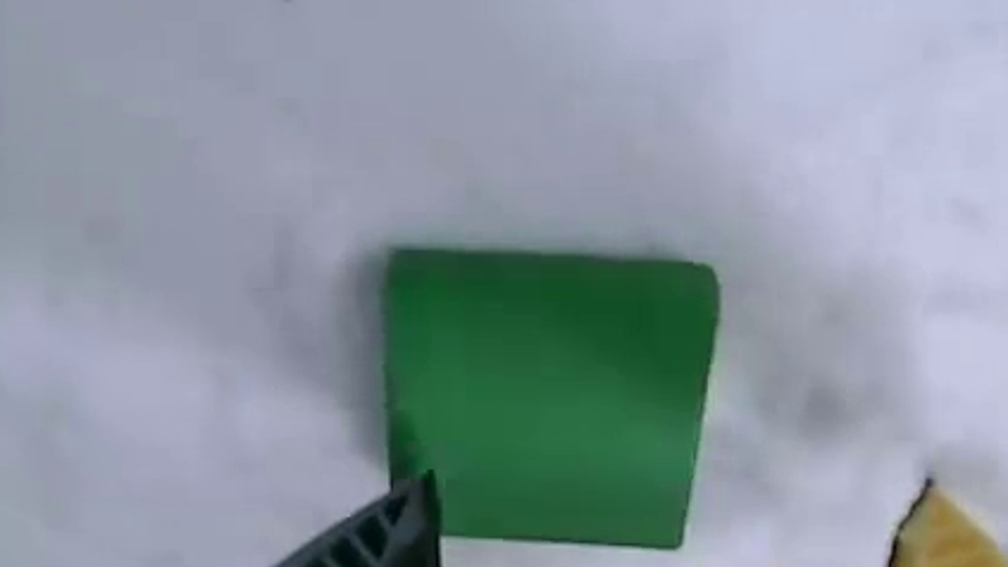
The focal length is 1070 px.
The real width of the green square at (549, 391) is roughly 3.6 centimetres.
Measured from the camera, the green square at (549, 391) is 11.9 centimetres away.
